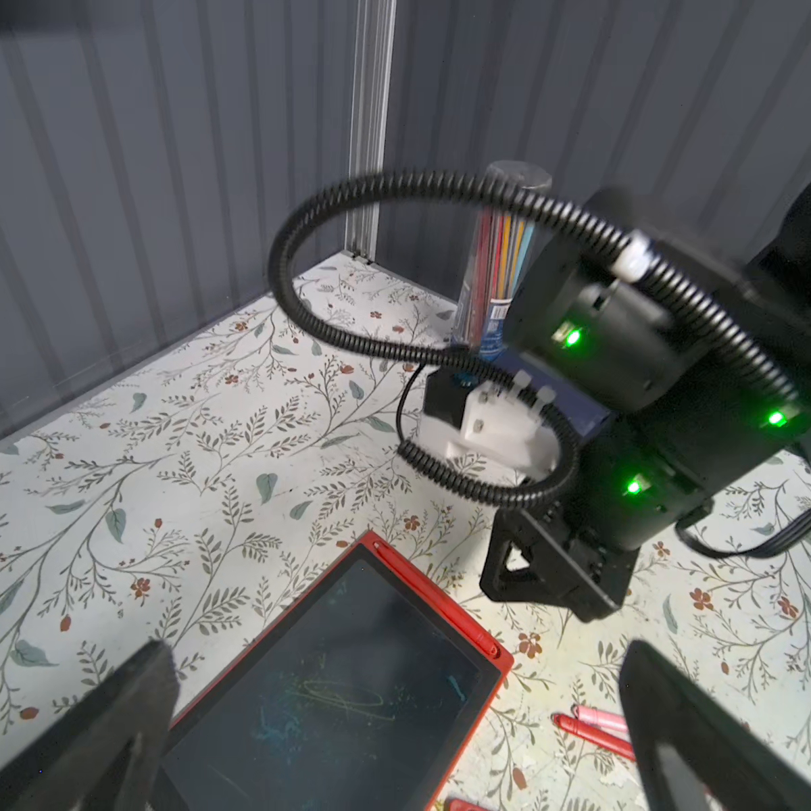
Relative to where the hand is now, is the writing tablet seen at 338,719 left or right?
Left

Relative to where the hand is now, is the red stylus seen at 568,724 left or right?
Right

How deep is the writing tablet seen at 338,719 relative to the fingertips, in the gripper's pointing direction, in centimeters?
~11.1 centimeters

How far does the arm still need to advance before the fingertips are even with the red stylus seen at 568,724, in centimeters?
~11.7 centimeters

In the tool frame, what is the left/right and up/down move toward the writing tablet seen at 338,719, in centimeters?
3.6 centimeters to the left and 21.0 centimeters down

